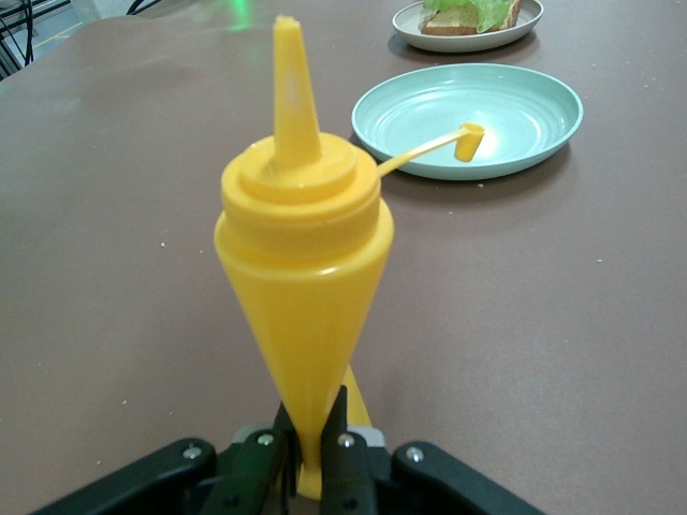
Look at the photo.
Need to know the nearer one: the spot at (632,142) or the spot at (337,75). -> the spot at (632,142)
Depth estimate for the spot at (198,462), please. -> 0.106 m
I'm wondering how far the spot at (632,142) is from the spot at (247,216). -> 0.376 m
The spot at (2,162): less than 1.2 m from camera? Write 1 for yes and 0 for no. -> 1
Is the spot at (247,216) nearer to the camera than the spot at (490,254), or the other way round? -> the spot at (247,216)
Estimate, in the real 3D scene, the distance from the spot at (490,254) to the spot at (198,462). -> 0.220 m
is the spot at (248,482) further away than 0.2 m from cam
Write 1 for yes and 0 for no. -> 0
